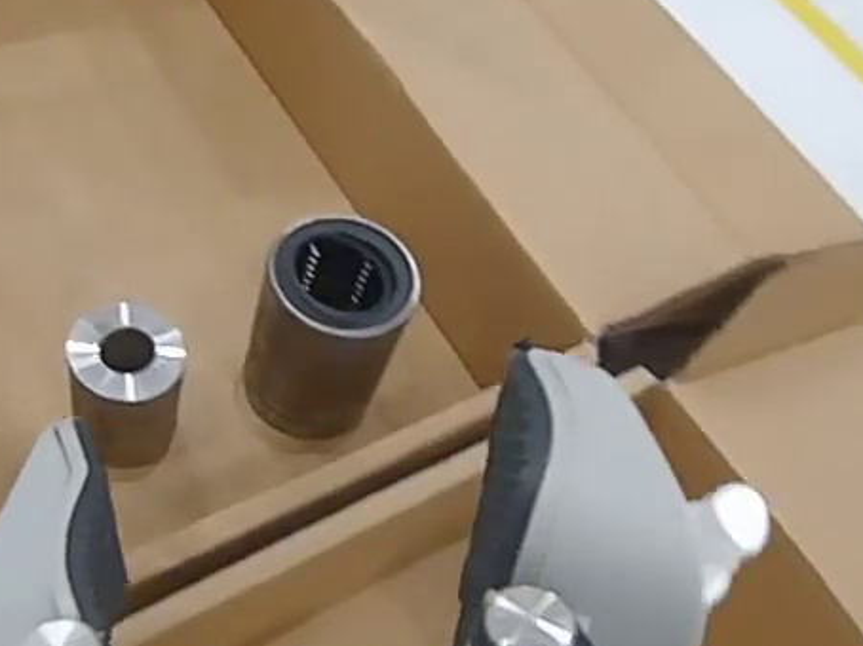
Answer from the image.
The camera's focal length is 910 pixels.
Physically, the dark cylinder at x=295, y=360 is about 3.3 in in length.
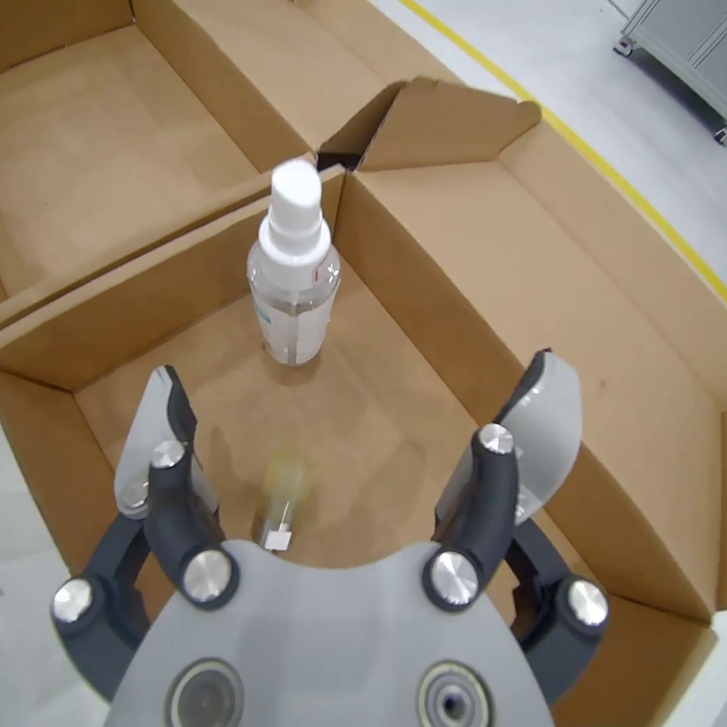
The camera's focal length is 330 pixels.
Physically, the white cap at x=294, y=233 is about 1.8 in in length.
